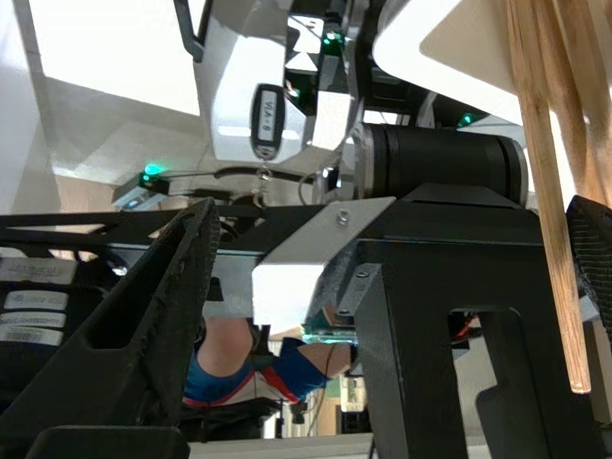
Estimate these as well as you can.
the surface at [60, 32] depth from viewpoint (cm): 93.7
closer: the surface at [459, 179] or the surface at [557, 457]: surface at [557, 457]
depth offset the surface at [92, 26] relative to the surface at [434, 205] (cm): 54.8
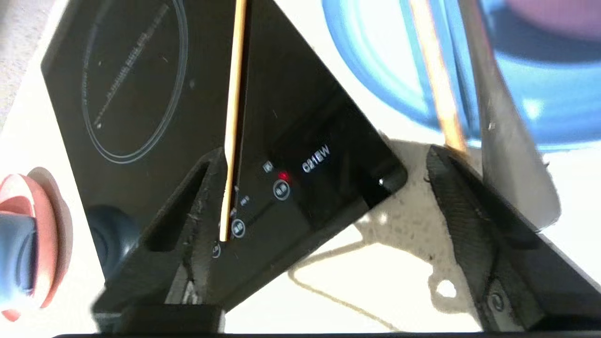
the surface at [415, 311] depth from viewpoint (cm): 16.2
closer: the surface at [235, 93] or the black induction hob @ [140, 93]: surface at [235, 93]
depth offset the surface at [90, 150] relative to the surface at [358, 153] (cm): 16.4
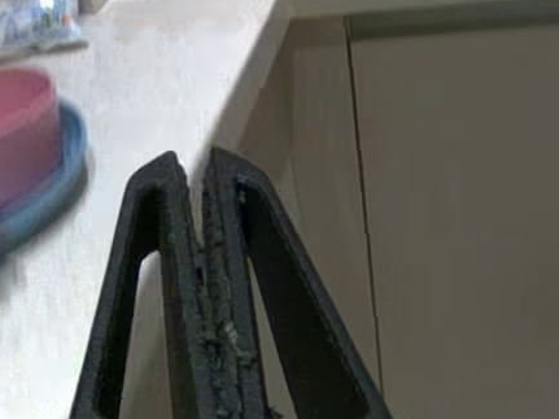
the surface at [132, 145] depth from viewpoint (cm): 53.4
closer: the surface at [344, 206] or the surface at [17, 79]: surface at [17, 79]
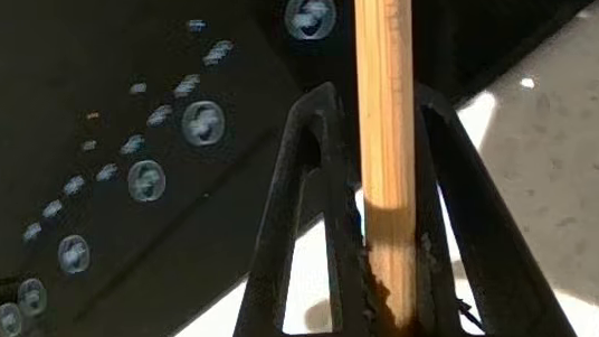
the surface at [221, 220] depth from viewpoint (cm): 21.4
closer: the surface at [298, 17] or the surface at [93, 252]: surface at [298, 17]
